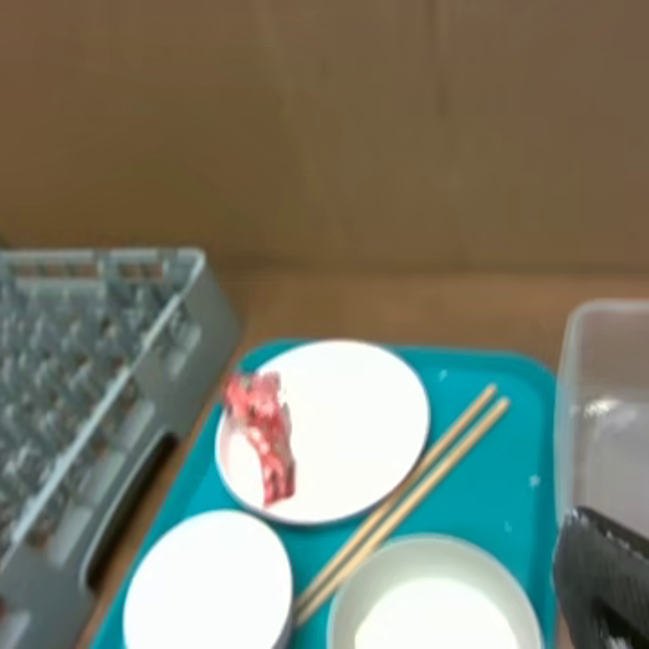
The white bowl at (x=211, y=585): how do the jaws need to move on all three axes to get there?
Answer: About 4.8 centimetres left, 29.3 centimetres down and 24.7 centimetres forward.
How much more must the gripper move forward for its fingers to be level with the teal tray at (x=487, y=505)?
Answer: Around 26.1 centimetres to go.
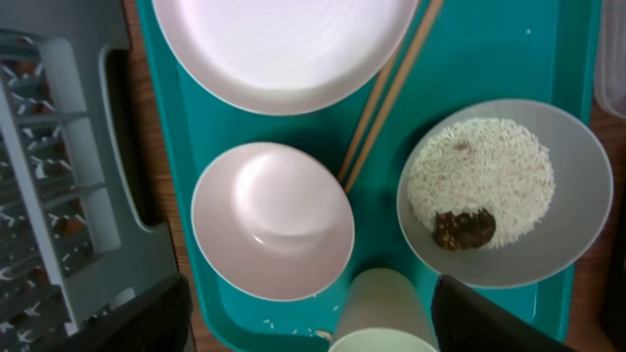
The teal tray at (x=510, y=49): how do the jaws need to move on all three axes to get there?
Answer: About 13.2 centimetres right, 6.0 centimetres up and 15.5 centimetres forward.
How much more must the gripper move forward for its fingers to be level with the bowl at (x=510, y=267)?
Answer: Around 9.3 centimetres to go.
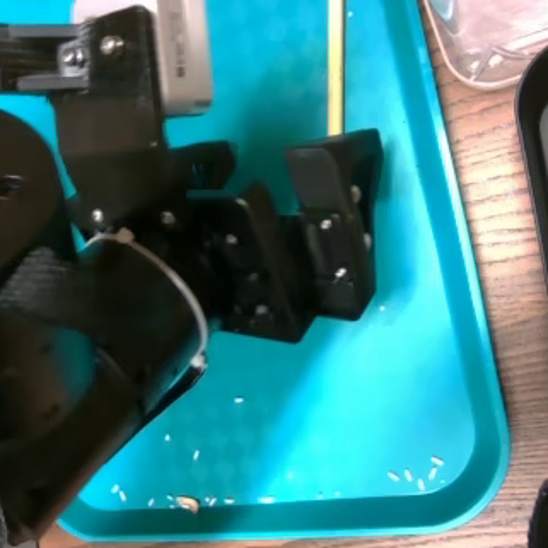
How much more must the gripper move forward for its fingers to be level with the teal tray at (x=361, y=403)?
Answer: Around 17.0 centimetres to go.
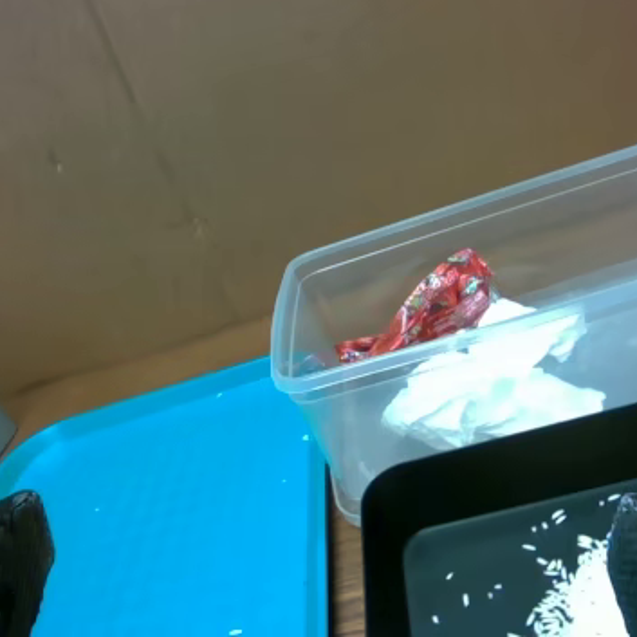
How much more must the gripper move forward for its fingers to be level with the black tray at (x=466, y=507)?
Answer: Around 16.7 centimetres to go.
